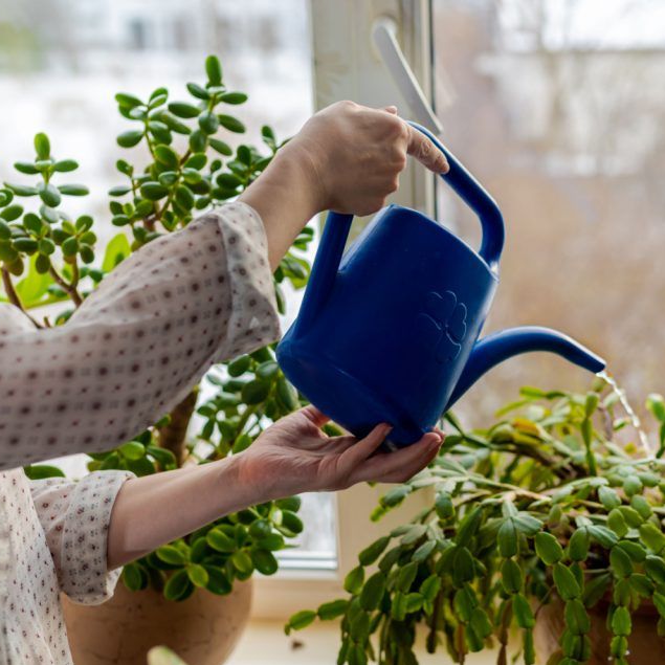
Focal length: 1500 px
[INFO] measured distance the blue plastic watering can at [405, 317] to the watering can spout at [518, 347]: 0.16 meters
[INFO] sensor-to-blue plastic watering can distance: 1.19 meters
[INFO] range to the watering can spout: 1.32 meters
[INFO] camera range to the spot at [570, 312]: 1.89 meters
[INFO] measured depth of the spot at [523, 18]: 1.79 meters
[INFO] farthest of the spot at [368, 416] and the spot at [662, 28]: the spot at [662, 28]
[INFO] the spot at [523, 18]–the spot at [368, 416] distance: 0.74 meters
